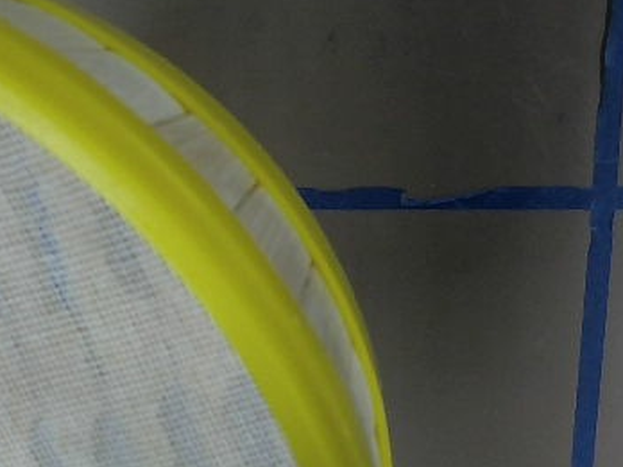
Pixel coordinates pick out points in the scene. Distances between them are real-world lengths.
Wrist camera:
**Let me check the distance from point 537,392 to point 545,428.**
0.018 m

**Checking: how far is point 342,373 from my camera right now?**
0.118 m

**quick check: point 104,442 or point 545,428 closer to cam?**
point 104,442

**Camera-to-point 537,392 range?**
0.365 m

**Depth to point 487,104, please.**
0.339 m

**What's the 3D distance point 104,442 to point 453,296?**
0.233 m

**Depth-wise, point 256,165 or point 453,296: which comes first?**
point 256,165

